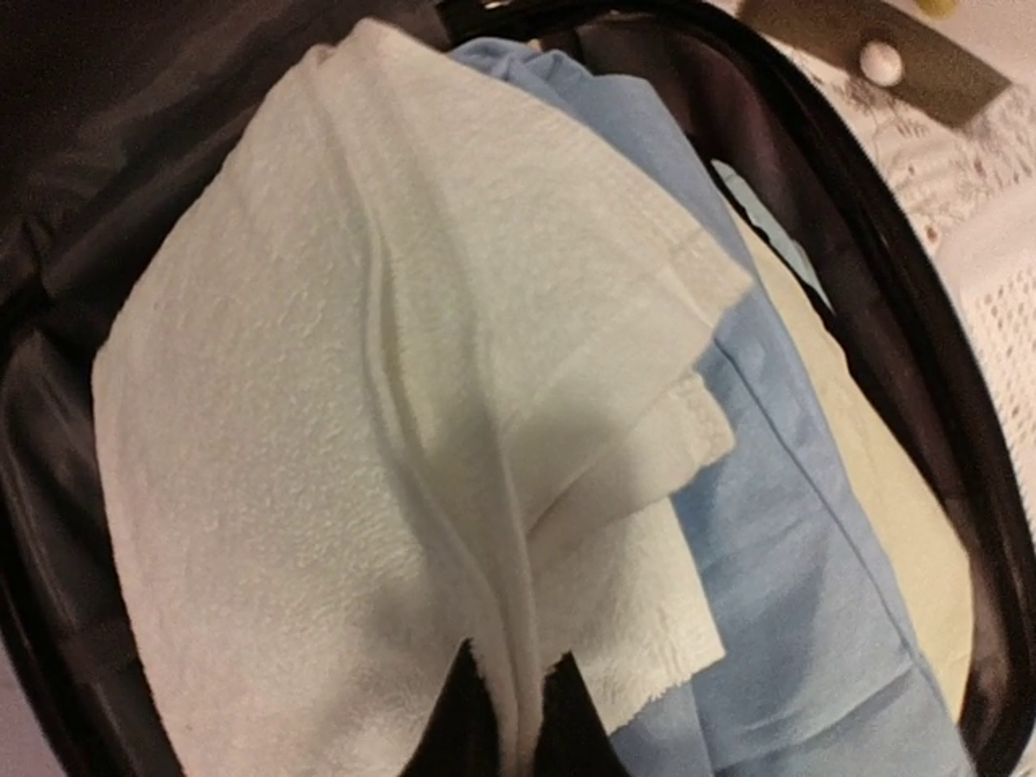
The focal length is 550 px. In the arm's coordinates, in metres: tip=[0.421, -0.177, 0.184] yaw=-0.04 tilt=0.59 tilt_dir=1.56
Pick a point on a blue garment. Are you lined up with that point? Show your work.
Blue garment: at (821, 688)
Spot straight below the gripper: (514, 660)
Error right in the image ~ 0.070 m
Error up in the image ~ -0.018 m
Image right, in the arm's axes = (cos(yaw), sin(yaw)) = (cos(-0.04), sin(-0.04)) = (0.999, -0.040)
Image up, in the arm's axes = (-sin(yaw), cos(yaw)) = (0.040, 0.999)
Move = error right * image right + error up * image up = 0.070 * (0.999, -0.040) + (-0.018) * (0.040, 0.999) = (0.069, -0.021) m
Target = tip + move = (0.421, -0.177) + (0.069, -0.021) = (0.490, -0.198) m
Distance to move = sqrt(0.069**2 + (-0.021)**2) = 0.072 m
Lined up (within 0.02 m)? 0.072 >= 0.02, so no
